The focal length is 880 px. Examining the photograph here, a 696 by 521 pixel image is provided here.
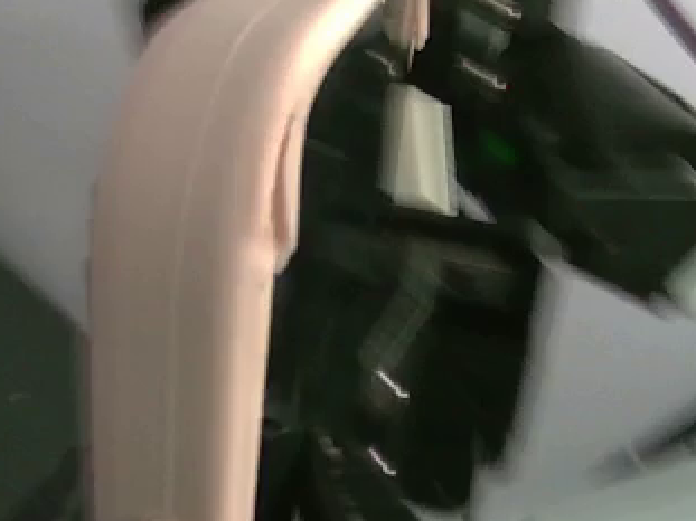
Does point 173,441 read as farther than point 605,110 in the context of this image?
No

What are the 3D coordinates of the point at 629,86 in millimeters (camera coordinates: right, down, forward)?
(82, -52, 272)

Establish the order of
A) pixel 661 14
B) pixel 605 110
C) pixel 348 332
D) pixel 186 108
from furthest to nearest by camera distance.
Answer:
pixel 661 14
pixel 605 110
pixel 348 332
pixel 186 108

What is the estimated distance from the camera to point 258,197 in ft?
0.199

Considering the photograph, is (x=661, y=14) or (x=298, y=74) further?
(x=661, y=14)

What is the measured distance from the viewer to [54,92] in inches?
24.38

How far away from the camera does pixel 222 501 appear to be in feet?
0.230

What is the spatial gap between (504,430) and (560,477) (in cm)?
59.8

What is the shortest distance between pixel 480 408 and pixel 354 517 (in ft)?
0.462

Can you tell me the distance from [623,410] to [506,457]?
57.2 centimetres

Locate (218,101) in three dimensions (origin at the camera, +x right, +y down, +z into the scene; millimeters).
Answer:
(-9, -11, 61)

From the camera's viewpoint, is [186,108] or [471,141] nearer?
[186,108]

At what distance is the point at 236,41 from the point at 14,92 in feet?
2.009

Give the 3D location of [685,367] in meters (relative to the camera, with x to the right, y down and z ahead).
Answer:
(0.260, 0.082, 0.745)

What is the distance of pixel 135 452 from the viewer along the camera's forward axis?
6.8 cm

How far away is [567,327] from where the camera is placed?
2.379 ft

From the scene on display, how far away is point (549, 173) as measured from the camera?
260 millimetres

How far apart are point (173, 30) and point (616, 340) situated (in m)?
0.706

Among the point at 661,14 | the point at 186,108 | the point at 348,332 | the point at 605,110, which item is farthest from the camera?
the point at 661,14

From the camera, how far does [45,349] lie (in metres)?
0.583

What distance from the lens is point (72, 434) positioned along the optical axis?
0.549m

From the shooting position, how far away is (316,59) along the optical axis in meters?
0.066
